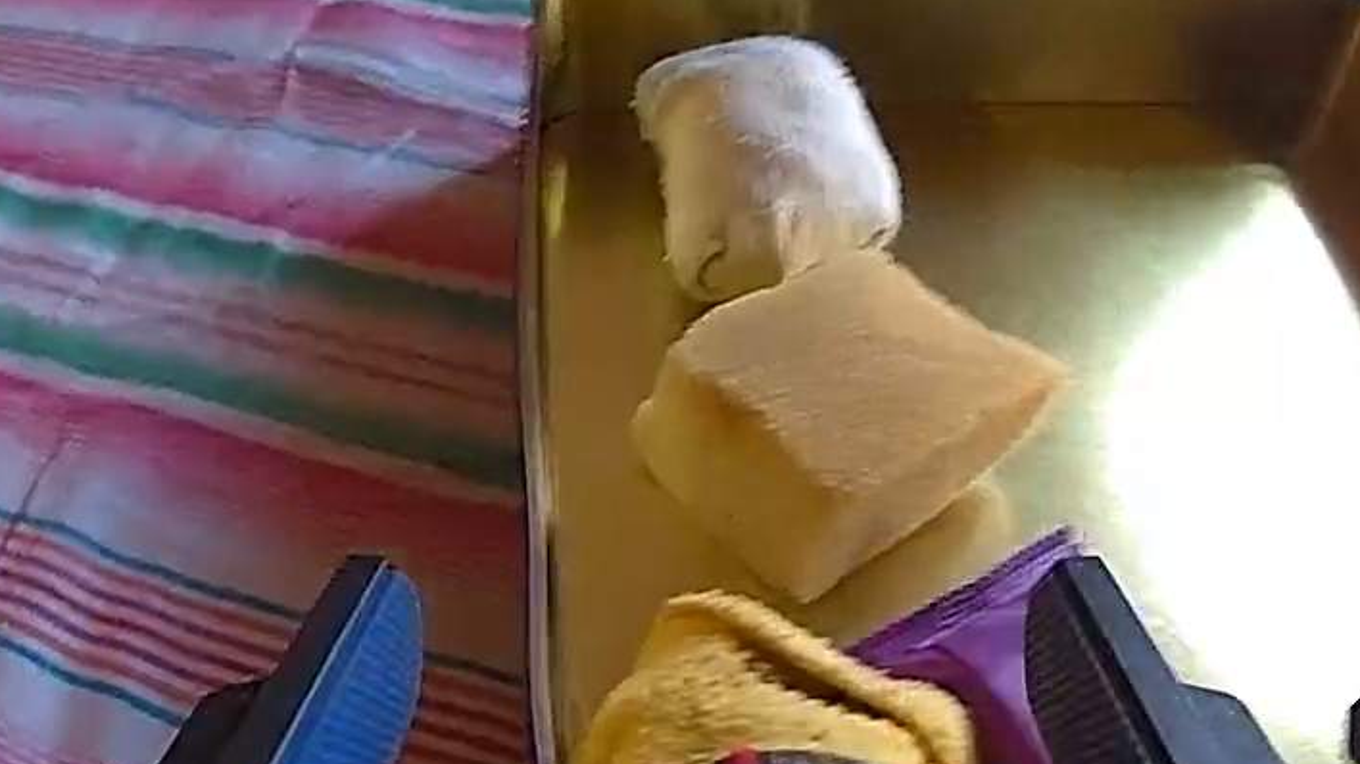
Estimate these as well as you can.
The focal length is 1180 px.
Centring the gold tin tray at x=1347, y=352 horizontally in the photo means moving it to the left.
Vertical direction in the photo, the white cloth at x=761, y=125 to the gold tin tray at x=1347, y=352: down.
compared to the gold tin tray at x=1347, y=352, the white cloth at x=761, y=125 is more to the left in this shot.
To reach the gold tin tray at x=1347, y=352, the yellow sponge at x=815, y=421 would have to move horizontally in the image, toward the right.
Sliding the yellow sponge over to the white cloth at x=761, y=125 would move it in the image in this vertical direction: up.
